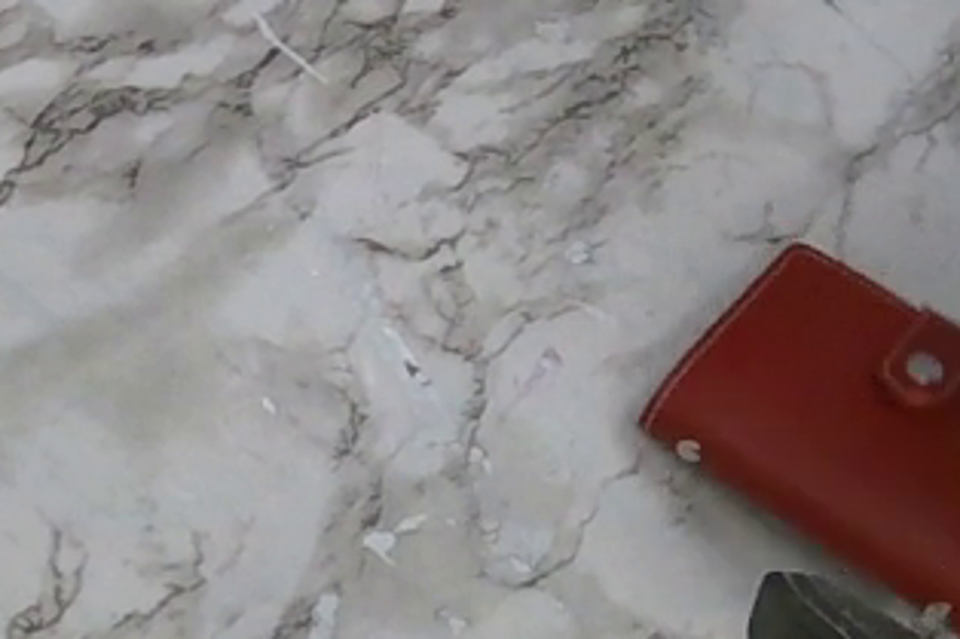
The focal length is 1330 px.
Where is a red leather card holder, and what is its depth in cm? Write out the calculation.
Location: (839, 405)
Edges: (819, 542), (955, 324)
Span in the image = sqrt((955 - 819)**2 + (542 - 324)**2) = 257 px
Real span ~ 7.0 cm
Depth = focal length * real span / span in the image = 1330 * 7.0 / 257 = 36.2 cm
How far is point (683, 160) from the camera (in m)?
0.39
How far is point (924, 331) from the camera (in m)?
0.35
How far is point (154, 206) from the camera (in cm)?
33.0
